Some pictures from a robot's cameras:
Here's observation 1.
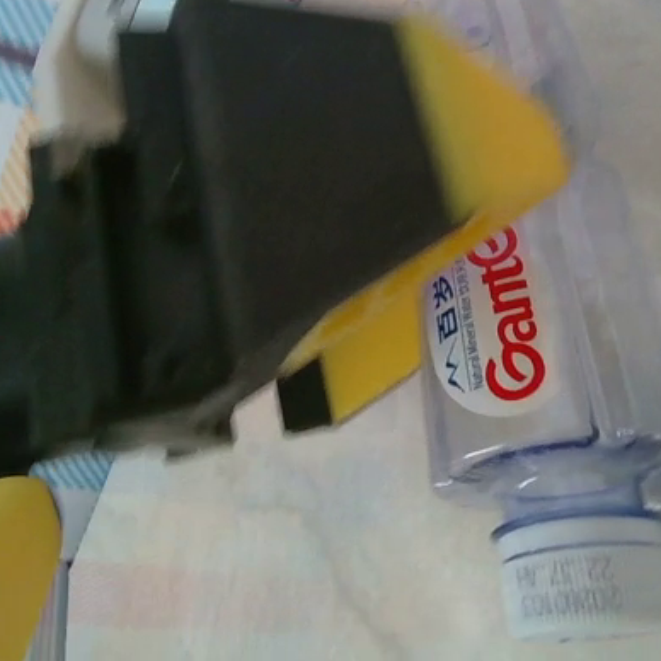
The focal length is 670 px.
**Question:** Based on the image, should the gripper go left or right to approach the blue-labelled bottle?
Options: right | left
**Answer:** right

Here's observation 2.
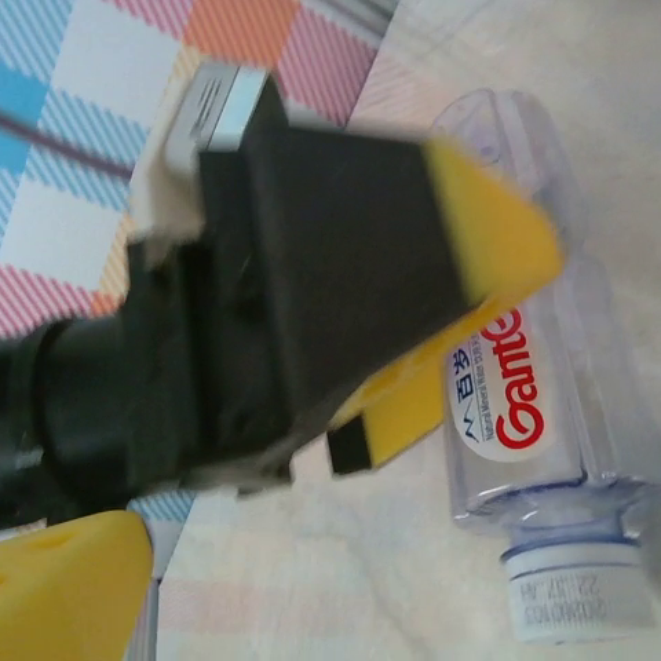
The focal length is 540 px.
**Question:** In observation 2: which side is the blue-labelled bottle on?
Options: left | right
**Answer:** right

